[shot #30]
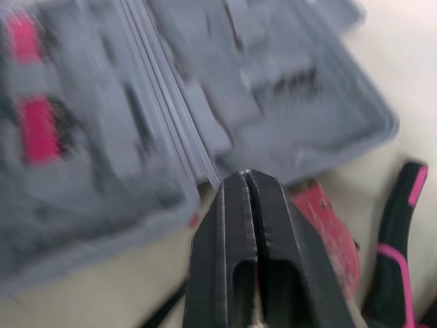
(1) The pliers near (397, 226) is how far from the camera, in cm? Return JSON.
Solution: {"estimate_cm": 14.8}
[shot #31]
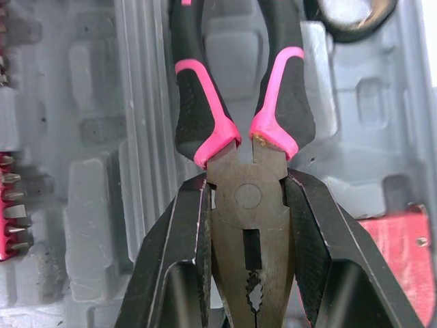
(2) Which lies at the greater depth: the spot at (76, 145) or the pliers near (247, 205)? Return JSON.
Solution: {"estimate": "spot at (76, 145)"}
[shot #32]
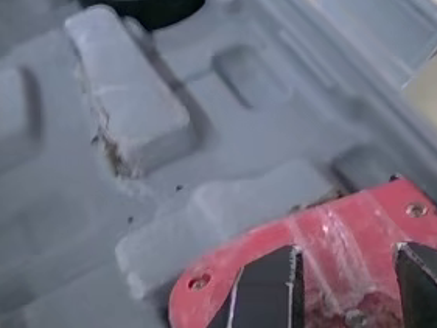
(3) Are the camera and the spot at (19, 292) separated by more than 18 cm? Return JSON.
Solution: {"estimate": false}
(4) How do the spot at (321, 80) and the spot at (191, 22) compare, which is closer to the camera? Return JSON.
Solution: {"estimate": "spot at (321, 80)"}
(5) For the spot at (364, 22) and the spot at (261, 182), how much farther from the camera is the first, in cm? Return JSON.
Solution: {"estimate_cm": 2.2}
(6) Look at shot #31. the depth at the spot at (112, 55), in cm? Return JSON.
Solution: {"estimate_cm": 12.1}
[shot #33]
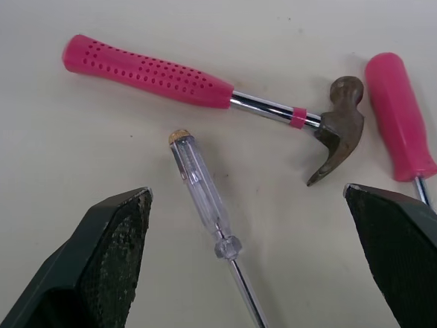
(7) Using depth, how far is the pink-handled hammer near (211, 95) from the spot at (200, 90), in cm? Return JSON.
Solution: {"estimate_cm": 0.6}
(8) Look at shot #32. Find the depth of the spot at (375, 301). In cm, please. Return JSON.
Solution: {"estimate_cm": 10.2}
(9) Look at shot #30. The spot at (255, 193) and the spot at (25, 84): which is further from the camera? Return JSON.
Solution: {"estimate": "spot at (25, 84)"}
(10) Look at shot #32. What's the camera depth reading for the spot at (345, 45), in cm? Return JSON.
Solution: {"estimate_cm": 15.4}
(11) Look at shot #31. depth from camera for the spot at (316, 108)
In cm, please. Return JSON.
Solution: {"estimate_cm": 11.8}
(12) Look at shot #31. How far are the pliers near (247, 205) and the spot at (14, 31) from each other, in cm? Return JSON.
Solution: {"estimate_cm": 13.7}
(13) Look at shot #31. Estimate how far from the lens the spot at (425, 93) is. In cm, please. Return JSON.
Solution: {"estimate_cm": 11.6}
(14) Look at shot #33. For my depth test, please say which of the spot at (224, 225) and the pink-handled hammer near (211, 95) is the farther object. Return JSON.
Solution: {"estimate": "pink-handled hammer near (211, 95)"}
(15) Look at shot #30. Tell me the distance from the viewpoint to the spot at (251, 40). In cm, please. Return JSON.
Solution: {"estimate_cm": 19.8}
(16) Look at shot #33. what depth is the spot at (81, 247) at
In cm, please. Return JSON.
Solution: {"estimate_cm": 6.2}
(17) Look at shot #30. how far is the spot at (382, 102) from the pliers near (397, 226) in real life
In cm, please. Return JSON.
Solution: {"estimate_cm": 7.7}
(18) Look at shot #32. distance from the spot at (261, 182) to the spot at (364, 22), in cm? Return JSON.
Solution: {"estimate_cm": 5.5}
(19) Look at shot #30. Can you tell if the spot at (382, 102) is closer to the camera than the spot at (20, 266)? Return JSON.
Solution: {"estimate": false}
